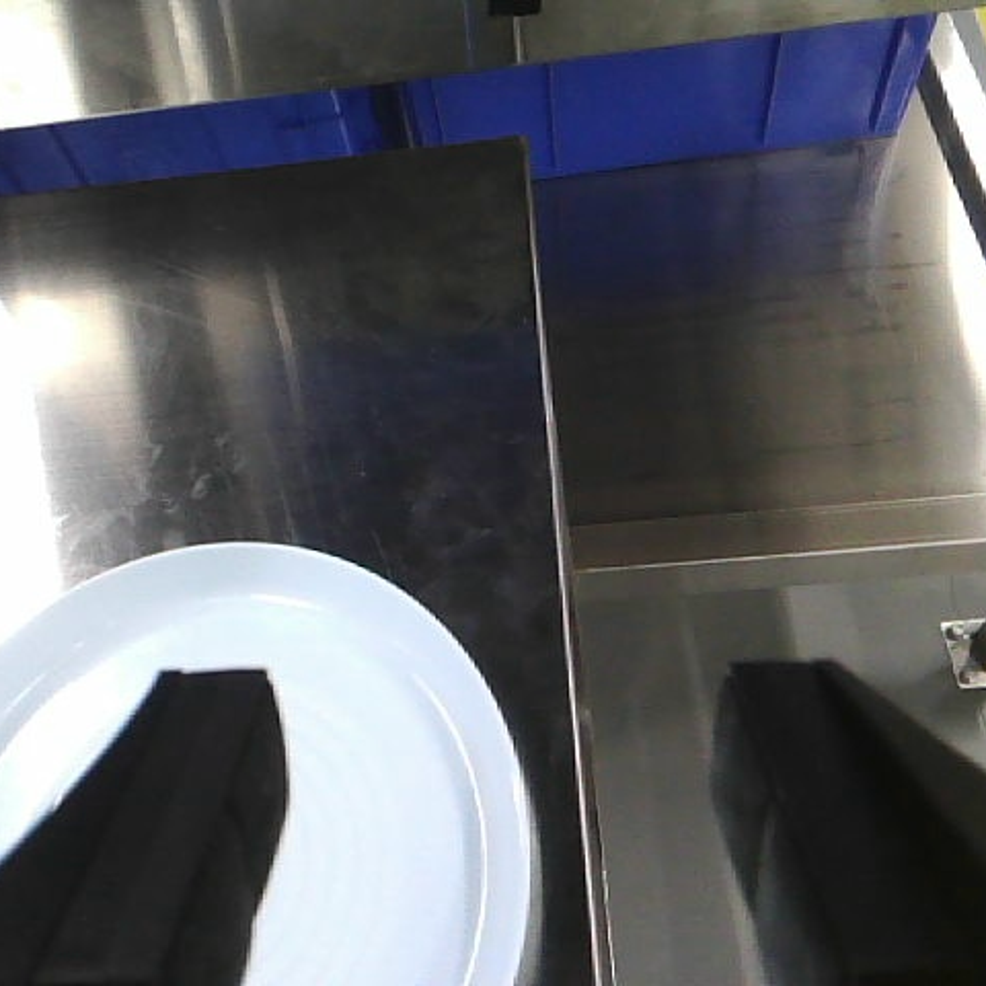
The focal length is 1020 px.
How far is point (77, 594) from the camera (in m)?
0.32
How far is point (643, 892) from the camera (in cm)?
99.7
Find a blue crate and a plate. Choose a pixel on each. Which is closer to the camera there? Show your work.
Blue crate: at (824, 83), depth ≈ 92.8 cm
Plate: at (401, 878), depth ≈ 27.8 cm
Compare the depths: 27.8 < 92.8
Closer to the camera: plate
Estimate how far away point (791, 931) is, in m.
0.09
